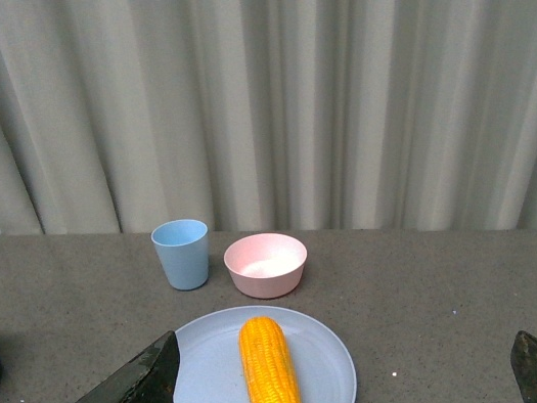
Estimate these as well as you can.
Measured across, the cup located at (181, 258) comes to 6.8 centimetres.
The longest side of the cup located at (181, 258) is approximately 10.4 centimetres.
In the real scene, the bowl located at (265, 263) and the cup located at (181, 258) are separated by 13.7 centimetres, point to point.
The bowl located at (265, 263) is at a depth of 63.9 centimetres.
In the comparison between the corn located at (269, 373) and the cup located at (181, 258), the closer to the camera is the corn.
